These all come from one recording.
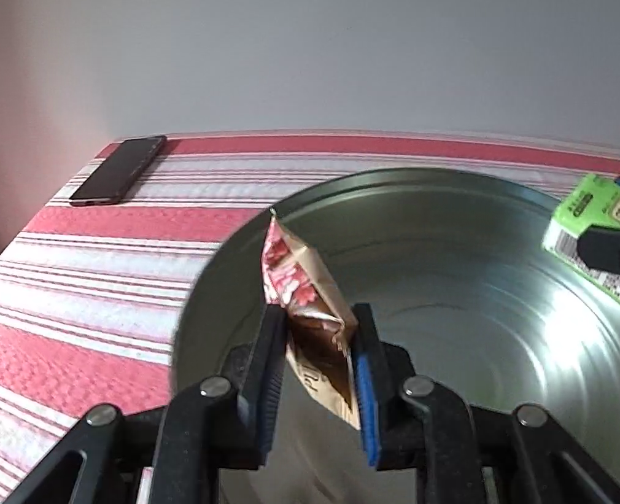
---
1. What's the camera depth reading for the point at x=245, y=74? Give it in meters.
0.446 m
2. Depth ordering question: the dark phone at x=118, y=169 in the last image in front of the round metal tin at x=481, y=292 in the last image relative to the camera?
No
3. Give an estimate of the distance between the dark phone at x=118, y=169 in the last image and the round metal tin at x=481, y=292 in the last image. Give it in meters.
0.418 m
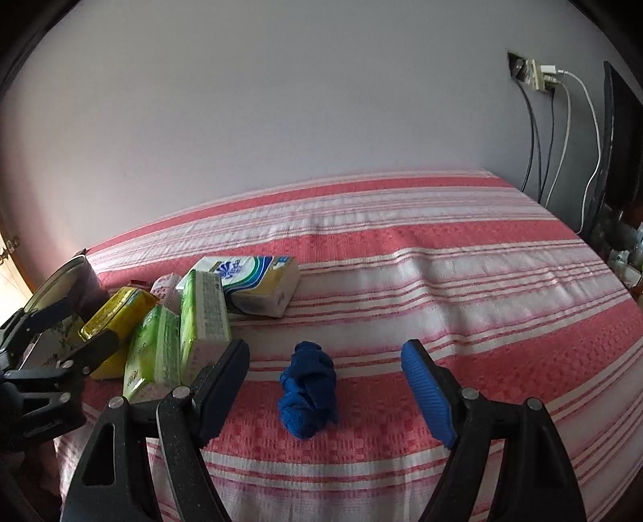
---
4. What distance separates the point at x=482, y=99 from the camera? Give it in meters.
0.328 m
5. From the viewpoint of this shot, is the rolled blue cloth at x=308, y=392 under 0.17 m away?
Yes
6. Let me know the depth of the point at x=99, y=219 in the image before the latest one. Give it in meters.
0.349 m
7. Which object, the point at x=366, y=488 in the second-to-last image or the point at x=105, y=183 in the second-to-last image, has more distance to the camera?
The point at x=105, y=183 in the second-to-last image
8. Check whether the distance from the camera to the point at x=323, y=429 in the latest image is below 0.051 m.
No
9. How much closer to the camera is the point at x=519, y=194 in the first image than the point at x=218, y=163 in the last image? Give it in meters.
0.194 m
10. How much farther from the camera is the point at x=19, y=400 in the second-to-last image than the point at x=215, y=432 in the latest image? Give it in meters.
0.120 m
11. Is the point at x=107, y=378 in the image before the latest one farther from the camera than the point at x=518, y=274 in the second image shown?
Yes
